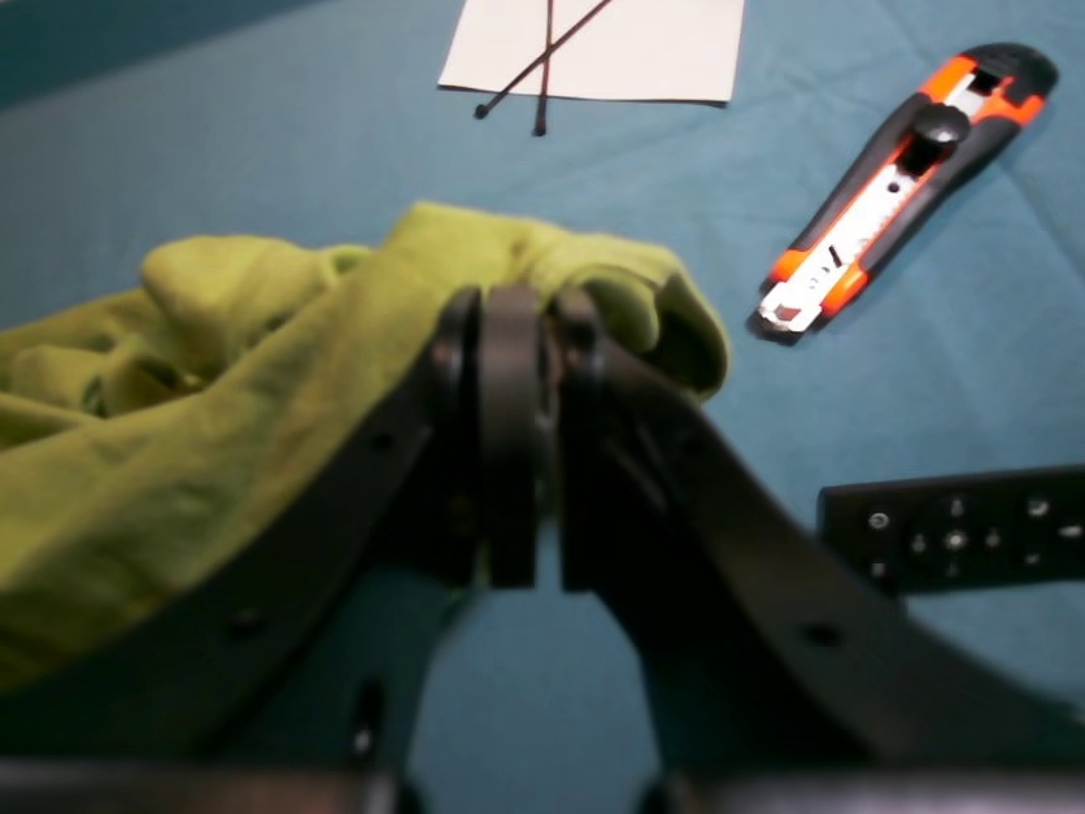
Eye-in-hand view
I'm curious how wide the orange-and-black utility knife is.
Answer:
37 mm, roughly.
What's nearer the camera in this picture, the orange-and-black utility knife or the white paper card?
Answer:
The orange-and-black utility knife is nearer.
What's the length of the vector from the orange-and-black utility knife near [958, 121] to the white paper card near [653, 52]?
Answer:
Close to 137 mm.
